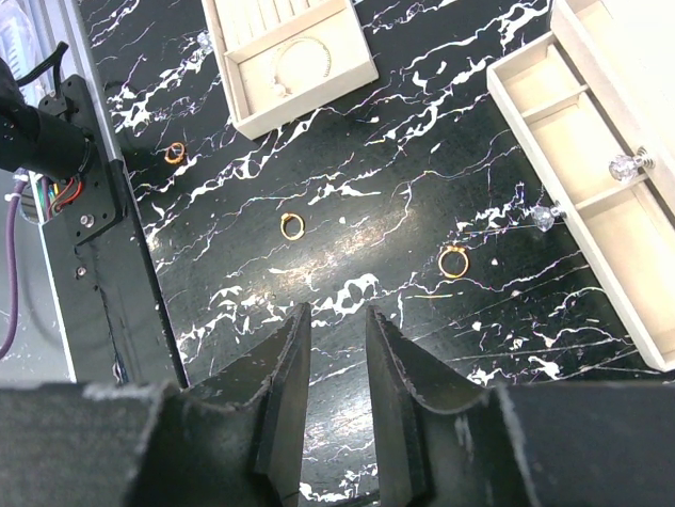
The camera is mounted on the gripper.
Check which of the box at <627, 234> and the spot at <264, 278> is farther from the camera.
the spot at <264, 278>

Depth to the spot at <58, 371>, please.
44 cm

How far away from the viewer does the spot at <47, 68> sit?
50 cm

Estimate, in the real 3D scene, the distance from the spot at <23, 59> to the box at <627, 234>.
70 cm

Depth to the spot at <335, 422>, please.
33 cm

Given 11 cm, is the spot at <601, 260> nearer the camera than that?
no

